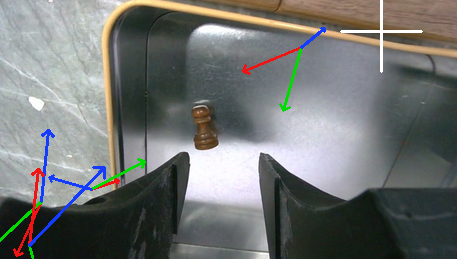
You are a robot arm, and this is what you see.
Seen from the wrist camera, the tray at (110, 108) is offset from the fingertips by 4.8cm left.
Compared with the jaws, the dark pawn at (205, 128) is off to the left.
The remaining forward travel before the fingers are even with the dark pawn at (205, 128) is 1.8cm.
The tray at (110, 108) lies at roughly 10.3cm from the camera.
